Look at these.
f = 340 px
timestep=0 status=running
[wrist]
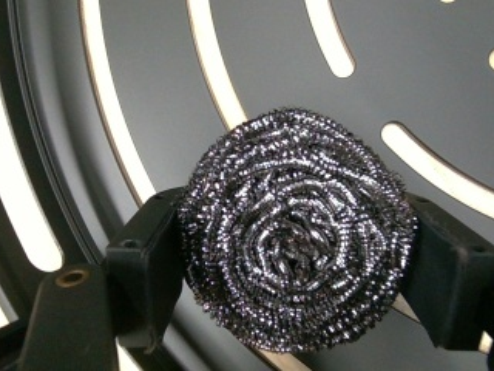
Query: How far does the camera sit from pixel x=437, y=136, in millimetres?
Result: 109
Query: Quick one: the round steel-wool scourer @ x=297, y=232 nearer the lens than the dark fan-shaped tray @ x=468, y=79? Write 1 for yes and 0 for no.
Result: 1
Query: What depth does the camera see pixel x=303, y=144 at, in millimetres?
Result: 66
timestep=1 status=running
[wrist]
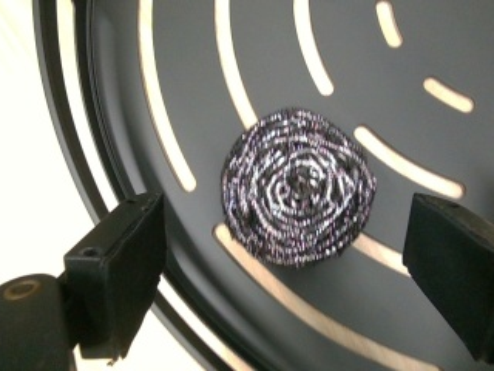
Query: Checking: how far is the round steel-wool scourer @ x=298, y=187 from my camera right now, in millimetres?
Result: 118
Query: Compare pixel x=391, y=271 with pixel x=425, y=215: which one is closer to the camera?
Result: pixel x=425, y=215
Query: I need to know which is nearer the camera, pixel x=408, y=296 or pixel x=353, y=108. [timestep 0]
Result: pixel x=408, y=296
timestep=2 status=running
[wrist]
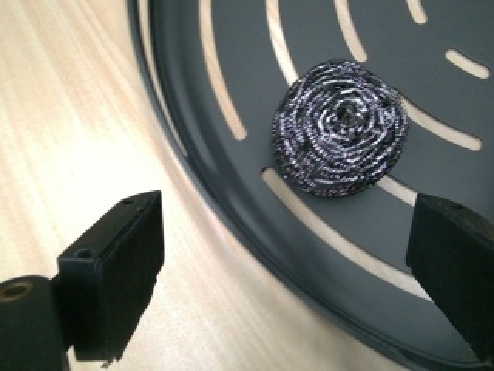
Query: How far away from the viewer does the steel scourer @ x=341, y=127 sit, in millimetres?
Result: 139
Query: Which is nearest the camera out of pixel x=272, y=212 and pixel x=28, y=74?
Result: pixel x=272, y=212
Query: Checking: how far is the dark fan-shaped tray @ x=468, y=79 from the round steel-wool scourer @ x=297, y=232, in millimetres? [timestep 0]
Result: 88
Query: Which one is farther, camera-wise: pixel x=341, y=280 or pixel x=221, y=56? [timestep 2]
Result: pixel x=221, y=56
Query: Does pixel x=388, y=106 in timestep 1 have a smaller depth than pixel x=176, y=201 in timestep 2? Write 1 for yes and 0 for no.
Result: 1
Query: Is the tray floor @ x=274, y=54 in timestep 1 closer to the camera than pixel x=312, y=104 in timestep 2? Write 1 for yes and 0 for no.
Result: 0
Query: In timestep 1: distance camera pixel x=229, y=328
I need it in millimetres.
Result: 152
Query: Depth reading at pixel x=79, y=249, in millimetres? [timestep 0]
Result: 125
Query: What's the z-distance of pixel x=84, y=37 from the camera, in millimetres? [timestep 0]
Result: 124
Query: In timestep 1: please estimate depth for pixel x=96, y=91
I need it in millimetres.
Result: 168
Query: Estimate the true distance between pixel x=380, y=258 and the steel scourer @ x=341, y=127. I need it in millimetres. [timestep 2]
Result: 72
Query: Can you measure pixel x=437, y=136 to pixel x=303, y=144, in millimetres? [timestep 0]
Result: 68
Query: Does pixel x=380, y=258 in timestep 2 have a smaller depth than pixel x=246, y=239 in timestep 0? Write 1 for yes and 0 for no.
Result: 0
